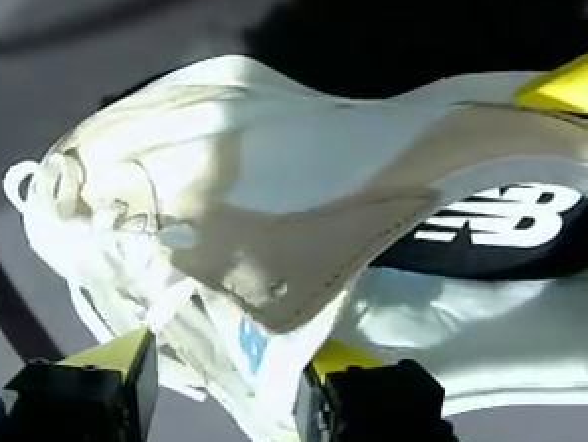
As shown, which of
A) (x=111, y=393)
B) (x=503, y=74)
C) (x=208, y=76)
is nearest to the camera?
(x=111, y=393)

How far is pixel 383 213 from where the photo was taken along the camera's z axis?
0.09m

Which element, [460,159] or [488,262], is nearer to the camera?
[460,159]

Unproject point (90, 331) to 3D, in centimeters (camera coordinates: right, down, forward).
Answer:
(-16.1, 9.4, 30.3)

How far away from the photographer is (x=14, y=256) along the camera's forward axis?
295mm

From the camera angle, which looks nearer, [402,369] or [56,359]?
[402,369]

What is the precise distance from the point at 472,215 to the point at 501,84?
0.166 ft

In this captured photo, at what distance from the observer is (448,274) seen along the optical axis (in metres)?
0.15

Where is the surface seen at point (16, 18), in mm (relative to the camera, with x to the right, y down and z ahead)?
(-167, -121, 193)

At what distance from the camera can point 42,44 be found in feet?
0.64

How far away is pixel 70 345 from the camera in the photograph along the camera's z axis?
325mm

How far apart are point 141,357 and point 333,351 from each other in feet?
0.15

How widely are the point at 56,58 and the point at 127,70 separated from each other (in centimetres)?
5.4

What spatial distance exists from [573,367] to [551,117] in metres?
0.07

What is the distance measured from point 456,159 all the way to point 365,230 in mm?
27

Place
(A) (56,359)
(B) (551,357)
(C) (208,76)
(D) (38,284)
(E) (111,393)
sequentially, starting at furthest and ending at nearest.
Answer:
(A) (56,359) → (D) (38,284) → (C) (208,76) → (B) (551,357) → (E) (111,393)

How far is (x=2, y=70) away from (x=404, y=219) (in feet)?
0.87

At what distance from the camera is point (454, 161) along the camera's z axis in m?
0.09

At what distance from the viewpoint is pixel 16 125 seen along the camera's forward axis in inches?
9.06

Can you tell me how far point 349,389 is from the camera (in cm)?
8.4

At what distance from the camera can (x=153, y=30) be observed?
17.7cm

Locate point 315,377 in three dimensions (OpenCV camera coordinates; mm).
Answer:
(5, 35, 89)

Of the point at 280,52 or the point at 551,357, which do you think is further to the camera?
the point at 280,52
